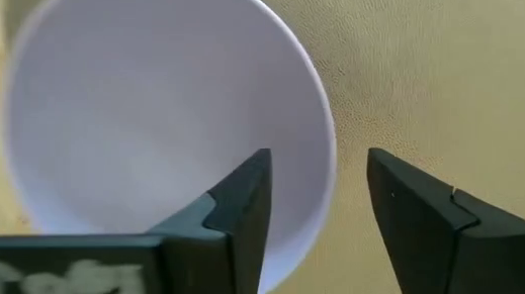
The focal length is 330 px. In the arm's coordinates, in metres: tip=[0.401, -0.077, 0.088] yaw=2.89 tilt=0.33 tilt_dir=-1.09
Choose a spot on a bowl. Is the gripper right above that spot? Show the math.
Bowl: at (163, 82)
Spot straight below the gripper: (347, 123)
Offset right in the picture ≈ -0.089 m
Offset up in the picture ≈ 0.025 m
Picture right, in the arm's axes = (cos(yaw), sin(yaw)) = (cos(2.89), sin(2.89)) = (-0.969, 0.249)
Picture up, in the arm's axes = (-sin(yaw), cos(yaw)) = (-0.249, -0.969)
Move = offset right · picture right + offset up · picture up = -0.089 · (-0.969, 0.249) + 0.025 · (-0.249, -0.969) = (0.080, -0.046) m
Goal = tip + move = (0.401, -0.077) + (0.080, -0.046) = (0.481, -0.123) m
Length of the move = √(0.080² + (-0.046)²) = 0.092 m
Lined up (within 0.02 m)? 0.092 ≥ 0.02, so no
